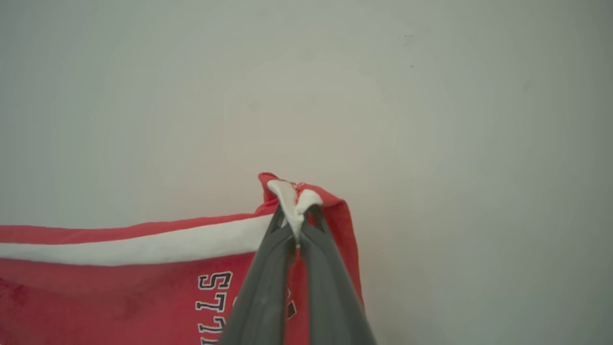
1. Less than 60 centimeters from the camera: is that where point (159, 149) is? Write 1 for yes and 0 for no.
1
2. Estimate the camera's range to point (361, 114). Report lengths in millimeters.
about 254 millimeters
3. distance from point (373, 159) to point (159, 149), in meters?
about 0.282 meters
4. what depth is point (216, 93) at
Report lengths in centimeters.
about 28.8 centimeters
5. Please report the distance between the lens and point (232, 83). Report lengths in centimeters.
about 28.4 centimeters
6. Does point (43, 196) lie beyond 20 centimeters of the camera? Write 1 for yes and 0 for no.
1
